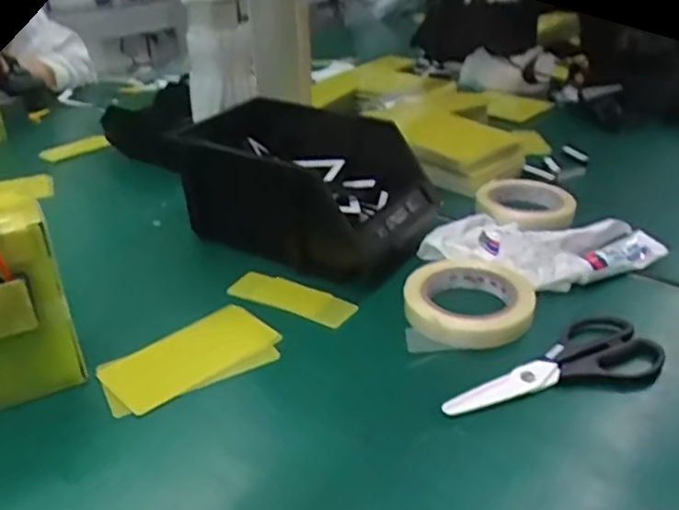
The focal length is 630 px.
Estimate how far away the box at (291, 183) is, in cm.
66.7
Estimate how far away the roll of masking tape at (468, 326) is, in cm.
56.6
